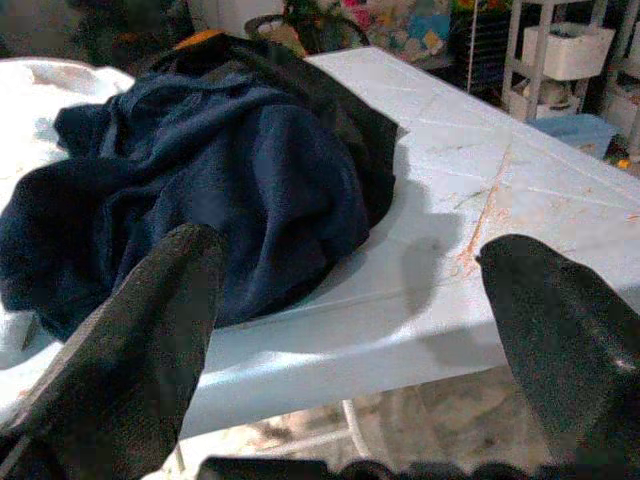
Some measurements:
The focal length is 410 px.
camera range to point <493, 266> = 0.100 meters
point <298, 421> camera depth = 0.905 meters
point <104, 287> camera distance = 0.190 meters
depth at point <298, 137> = 0.219 meters
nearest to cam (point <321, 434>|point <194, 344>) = Point <194, 344>
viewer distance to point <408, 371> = 0.208 meters
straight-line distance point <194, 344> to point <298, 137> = 0.158 meters
